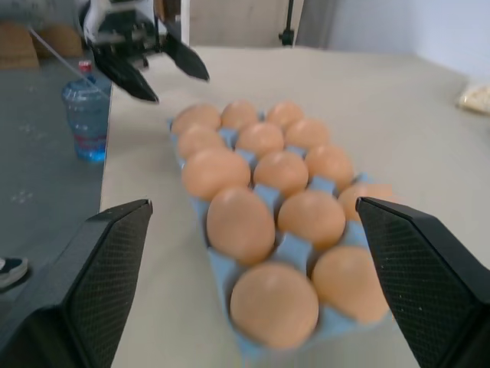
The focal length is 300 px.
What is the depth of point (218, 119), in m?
0.303
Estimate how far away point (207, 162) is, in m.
0.207
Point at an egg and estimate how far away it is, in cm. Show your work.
Pixel: (274, 299)
Opposite edges: (234, 287), (316, 323)
Size in the image = sqrt((316 - 234)**2 + (323 - 287)**2) = 90 px
Physical size ~ 4.3 cm
Depth = focal length * physical size / size in the image = 300 * 4.3 / 90 = 14.3 cm
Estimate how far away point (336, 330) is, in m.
0.146
